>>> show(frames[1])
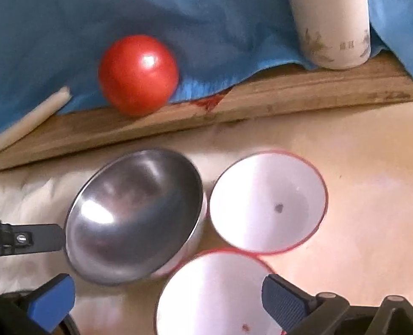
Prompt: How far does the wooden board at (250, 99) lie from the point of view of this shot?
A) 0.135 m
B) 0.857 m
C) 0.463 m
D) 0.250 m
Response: D) 0.250 m

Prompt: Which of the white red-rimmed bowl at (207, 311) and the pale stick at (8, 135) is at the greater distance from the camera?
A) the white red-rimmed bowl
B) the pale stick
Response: B) the pale stick

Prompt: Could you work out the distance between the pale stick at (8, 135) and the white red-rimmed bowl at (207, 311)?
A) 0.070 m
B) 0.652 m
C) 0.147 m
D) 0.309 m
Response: D) 0.309 m

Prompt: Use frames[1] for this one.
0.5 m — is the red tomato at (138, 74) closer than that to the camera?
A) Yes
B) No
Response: A) Yes

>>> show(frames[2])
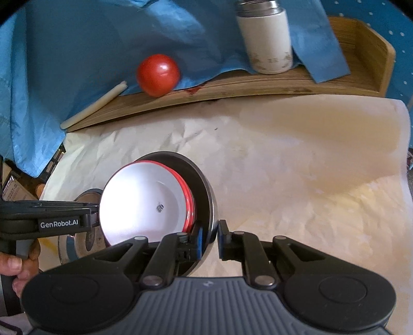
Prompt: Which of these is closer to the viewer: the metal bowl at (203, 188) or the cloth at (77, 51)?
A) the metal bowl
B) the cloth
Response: A) the metal bowl

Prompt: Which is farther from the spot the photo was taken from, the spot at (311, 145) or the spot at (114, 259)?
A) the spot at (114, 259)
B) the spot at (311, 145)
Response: B) the spot at (311, 145)

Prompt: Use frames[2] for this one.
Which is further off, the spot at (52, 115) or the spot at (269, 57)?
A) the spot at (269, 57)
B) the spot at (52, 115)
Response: B) the spot at (52, 115)

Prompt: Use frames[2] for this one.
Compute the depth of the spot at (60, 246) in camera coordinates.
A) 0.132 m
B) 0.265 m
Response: B) 0.265 m

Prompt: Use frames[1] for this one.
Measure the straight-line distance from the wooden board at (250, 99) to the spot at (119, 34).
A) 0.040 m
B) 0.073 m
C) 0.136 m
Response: C) 0.136 m

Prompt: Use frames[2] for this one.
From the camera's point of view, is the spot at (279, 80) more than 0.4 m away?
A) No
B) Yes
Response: A) No

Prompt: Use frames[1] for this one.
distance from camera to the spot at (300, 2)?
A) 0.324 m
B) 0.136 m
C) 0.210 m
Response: C) 0.210 m

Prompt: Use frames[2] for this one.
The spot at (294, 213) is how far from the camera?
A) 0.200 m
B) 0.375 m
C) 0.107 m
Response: A) 0.200 m

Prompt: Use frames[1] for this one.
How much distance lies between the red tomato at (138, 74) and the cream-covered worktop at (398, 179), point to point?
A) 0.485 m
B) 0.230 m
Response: B) 0.230 m

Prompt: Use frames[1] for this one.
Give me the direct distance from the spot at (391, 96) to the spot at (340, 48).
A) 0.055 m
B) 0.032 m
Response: A) 0.055 m

